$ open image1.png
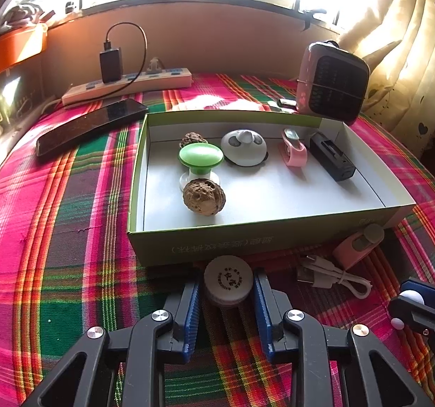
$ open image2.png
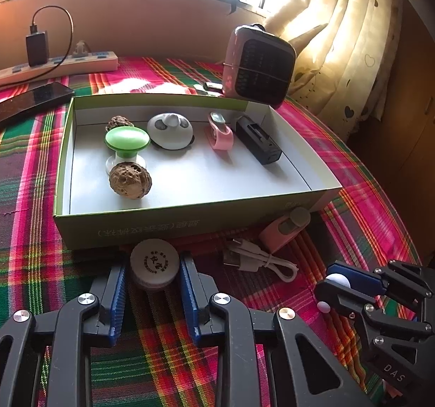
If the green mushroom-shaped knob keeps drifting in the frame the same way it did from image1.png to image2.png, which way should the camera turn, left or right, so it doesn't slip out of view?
left
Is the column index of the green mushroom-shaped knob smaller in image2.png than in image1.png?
yes
